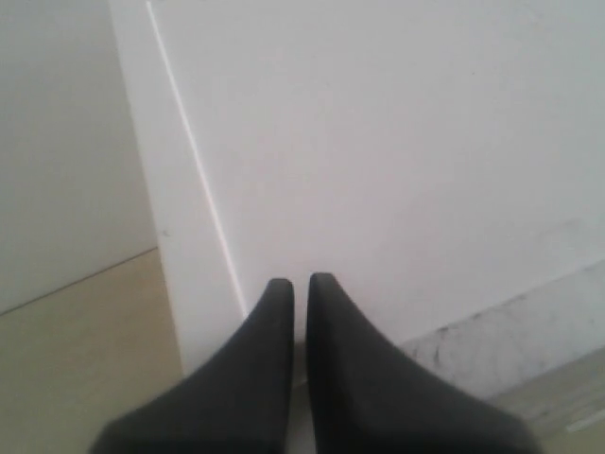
Prompt: what depth is the spot at (x=233, y=373) at
Response: ~7.4 centimeters

Prompt: Which is closer to the camera if you compare the spot at (x=139, y=261) and the spot at (x=117, y=179)?
Response: The spot at (x=117, y=179)

Prompt: Order the spot at (x=268, y=340) and the spot at (x=161, y=304) by distance to the camera: which is closest?
Response: The spot at (x=268, y=340)

Prompt: Compute the depth of the spot at (x=43, y=256) in camera coordinates.
Response: ~39.4 centimeters

Prompt: Say the depth of the spot at (x=35, y=310).
Response: ~42.5 centimeters

